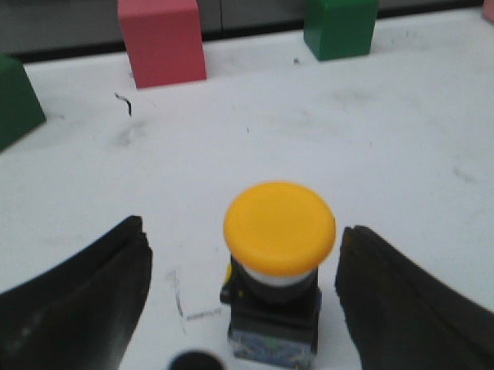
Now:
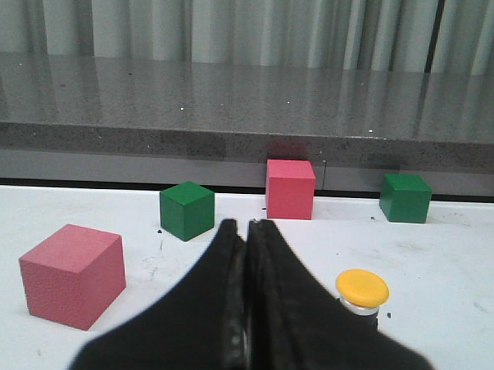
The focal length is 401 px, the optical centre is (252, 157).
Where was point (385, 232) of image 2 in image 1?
[315, 79]
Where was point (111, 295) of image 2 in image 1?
out of view
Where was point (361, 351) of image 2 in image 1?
on the gripper
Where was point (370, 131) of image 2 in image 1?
out of view
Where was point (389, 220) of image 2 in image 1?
[320, 60]
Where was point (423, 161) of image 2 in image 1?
out of view
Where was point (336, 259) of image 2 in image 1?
[246, 139]
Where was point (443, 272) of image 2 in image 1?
[403, 128]
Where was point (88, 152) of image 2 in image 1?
out of view
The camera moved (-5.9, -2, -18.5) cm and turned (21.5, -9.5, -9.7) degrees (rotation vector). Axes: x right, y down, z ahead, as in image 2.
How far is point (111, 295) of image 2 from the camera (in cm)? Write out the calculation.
Same point in image 1: out of view, so can't triangulate
Depth by eye ≈ 37.0 cm
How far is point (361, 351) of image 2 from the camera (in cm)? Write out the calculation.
Same point in image 1: it moves with the camera, so can't triangulate
Depth by eye ≈ 6.0 cm
